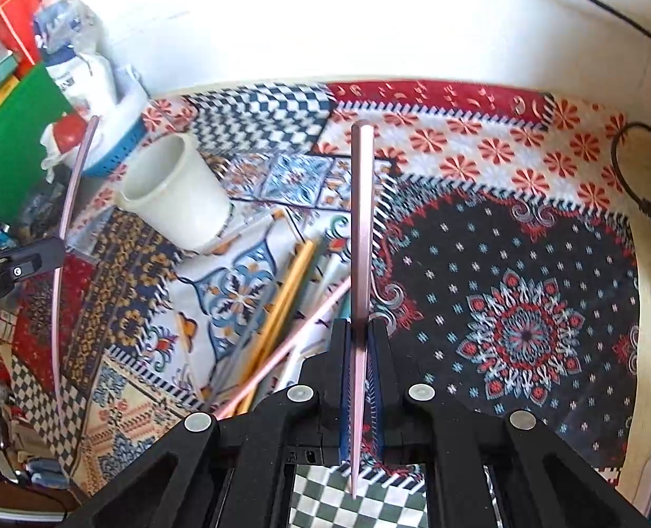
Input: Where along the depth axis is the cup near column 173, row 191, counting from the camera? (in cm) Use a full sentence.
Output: From where the picture was taken, the cup near column 173, row 191 is about 25.5 cm away.
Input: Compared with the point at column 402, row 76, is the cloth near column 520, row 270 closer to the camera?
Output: Yes.
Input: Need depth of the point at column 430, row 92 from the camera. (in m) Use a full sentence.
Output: Seen from the camera, the point at column 430, row 92 lies at a depth of 0.294 m.
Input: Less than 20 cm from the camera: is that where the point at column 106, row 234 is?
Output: No.
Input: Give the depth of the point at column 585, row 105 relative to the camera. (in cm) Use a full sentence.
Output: Relative to the camera, the point at column 585, row 105 sits at a depth of 22.2 cm.
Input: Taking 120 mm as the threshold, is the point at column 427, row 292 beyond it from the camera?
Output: Yes.
